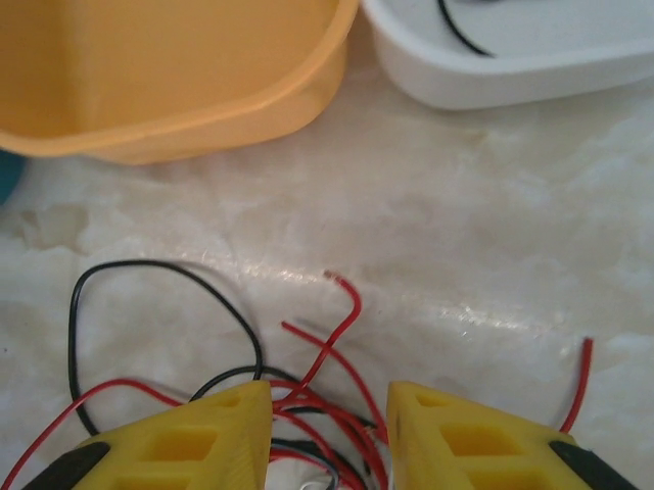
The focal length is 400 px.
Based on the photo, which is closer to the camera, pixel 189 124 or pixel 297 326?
pixel 189 124

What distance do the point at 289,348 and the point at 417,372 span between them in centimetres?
6.2

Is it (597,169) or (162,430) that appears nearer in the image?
(162,430)

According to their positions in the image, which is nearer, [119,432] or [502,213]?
[119,432]

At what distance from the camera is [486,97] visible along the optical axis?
0.164 m

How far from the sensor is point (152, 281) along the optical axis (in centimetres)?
20.4

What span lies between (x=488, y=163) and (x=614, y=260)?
7.2 centimetres

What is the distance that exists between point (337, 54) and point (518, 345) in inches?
5.84

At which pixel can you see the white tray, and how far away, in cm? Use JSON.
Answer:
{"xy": [532, 63], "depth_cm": 12.7}

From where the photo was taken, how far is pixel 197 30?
0.203m

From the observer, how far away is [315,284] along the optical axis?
19.6cm

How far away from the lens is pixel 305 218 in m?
0.198

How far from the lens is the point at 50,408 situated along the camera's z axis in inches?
8.13

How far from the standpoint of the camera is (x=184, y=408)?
7.6cm

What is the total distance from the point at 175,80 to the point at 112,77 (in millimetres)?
35

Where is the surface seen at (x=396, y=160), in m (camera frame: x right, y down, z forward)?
(0.034, -0.043, 0.195)

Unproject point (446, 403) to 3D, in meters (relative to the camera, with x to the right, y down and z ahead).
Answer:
(0.023, 0.030, 0.078)

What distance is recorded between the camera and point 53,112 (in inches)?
7.41
